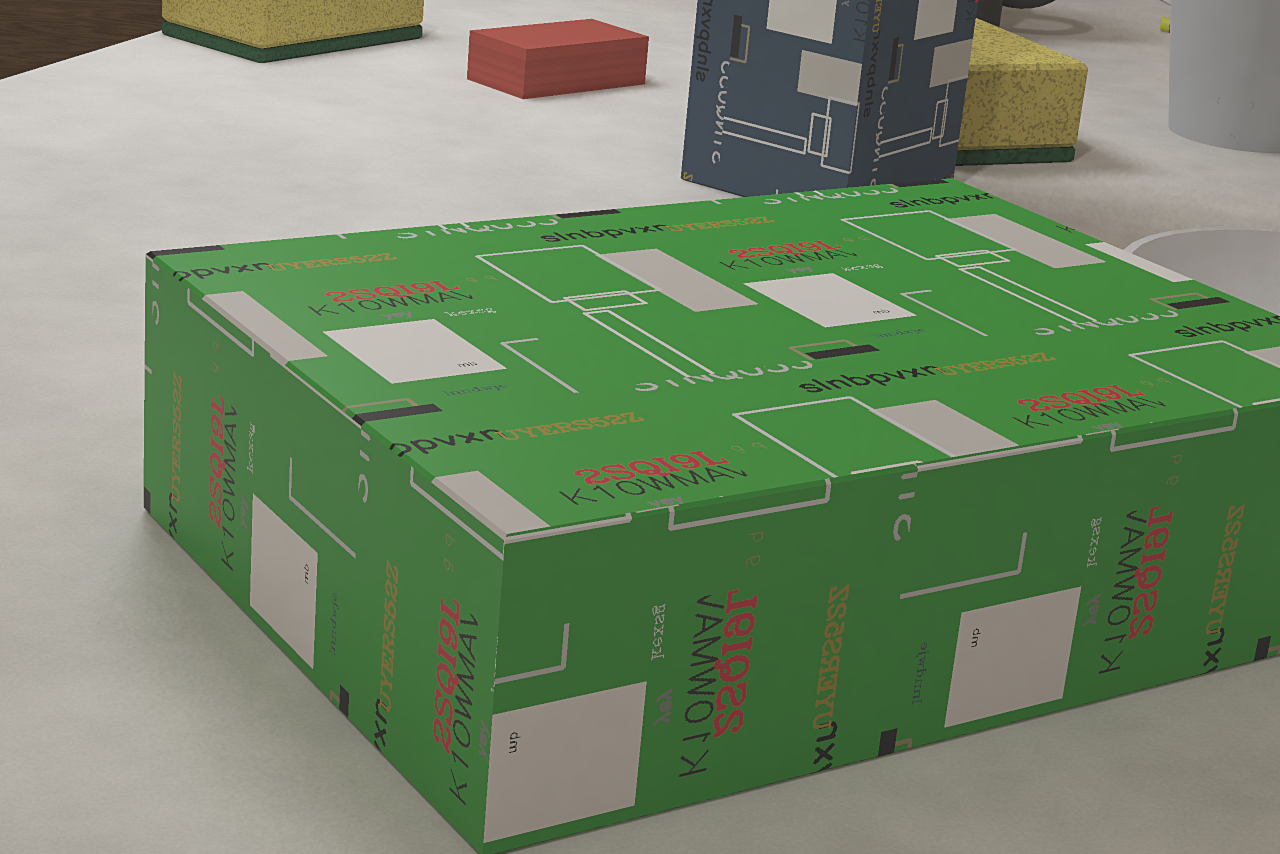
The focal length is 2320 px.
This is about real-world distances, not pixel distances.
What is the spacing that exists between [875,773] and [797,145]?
400 mm

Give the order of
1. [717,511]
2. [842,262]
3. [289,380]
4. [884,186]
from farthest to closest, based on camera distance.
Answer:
[884,186], [842,262], [289,380], [717,511]

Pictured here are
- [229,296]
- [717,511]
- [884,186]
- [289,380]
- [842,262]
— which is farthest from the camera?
[884,186]

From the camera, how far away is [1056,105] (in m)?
0.913

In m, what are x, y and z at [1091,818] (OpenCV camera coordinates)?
(0.086, 0.075, 0.444)

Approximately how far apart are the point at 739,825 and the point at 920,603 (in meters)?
0.057

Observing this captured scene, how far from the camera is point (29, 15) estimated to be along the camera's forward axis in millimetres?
3531

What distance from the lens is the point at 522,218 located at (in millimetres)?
564

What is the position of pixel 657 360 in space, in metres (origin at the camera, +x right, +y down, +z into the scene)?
(0.004, -0.014, 0.477)

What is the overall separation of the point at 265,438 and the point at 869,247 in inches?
6.67

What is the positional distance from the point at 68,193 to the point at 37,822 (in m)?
0.396

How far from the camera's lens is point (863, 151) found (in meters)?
0.810

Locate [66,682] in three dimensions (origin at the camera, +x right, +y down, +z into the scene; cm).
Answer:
(-11.3, 5.1, 45.9)

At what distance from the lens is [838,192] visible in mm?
612

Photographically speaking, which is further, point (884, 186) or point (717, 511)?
point (884, 186)

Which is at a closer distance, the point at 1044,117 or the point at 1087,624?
the point at 1087,624

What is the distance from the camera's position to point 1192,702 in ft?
1.617

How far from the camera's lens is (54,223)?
2.419 feet

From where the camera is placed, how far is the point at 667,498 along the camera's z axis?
1.345ft

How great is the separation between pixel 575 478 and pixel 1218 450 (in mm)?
147

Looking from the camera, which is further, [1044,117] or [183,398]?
[1044,117]

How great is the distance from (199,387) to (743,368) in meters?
0.118

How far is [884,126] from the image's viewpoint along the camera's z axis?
0.816 metres
